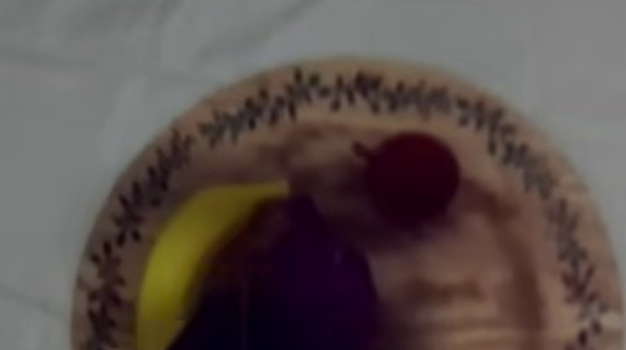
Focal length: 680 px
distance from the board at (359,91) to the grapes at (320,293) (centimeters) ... 12.4
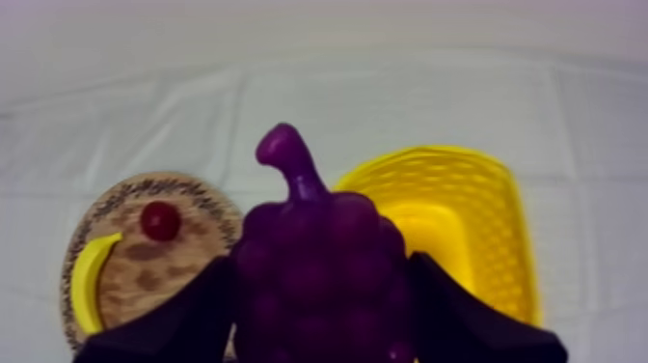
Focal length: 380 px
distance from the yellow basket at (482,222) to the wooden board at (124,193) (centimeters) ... 44.5
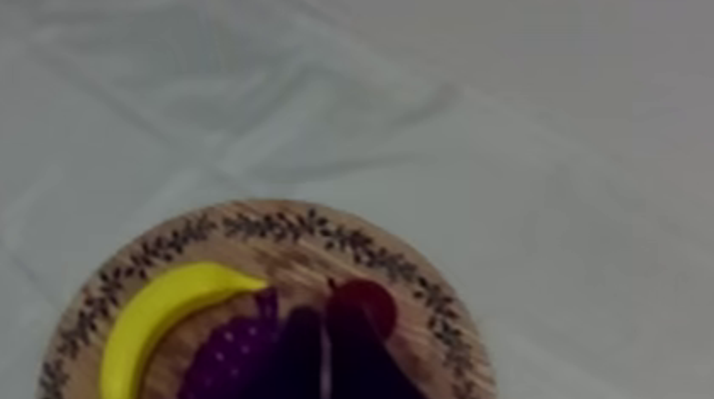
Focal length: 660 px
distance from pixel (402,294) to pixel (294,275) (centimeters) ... 7.6
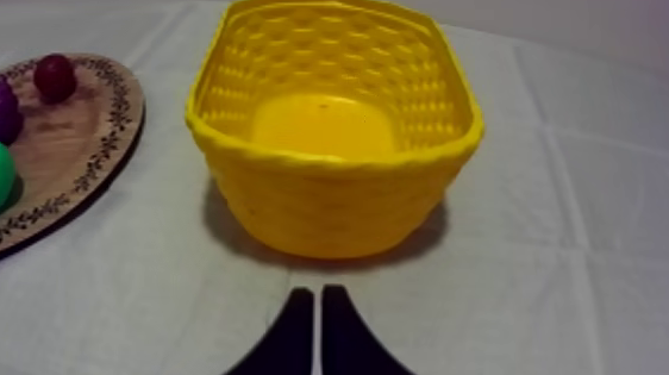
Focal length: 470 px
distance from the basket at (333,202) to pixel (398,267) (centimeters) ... 9.0
